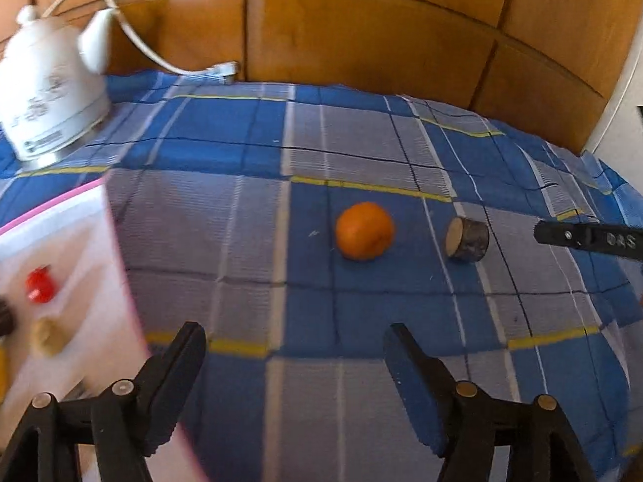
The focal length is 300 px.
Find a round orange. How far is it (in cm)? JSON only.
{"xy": [365, 227], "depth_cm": 19.9}
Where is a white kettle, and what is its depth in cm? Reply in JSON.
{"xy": [63, 91], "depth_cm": 22.3}
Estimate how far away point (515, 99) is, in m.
0.396
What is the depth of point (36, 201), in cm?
22.6
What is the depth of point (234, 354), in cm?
16.7
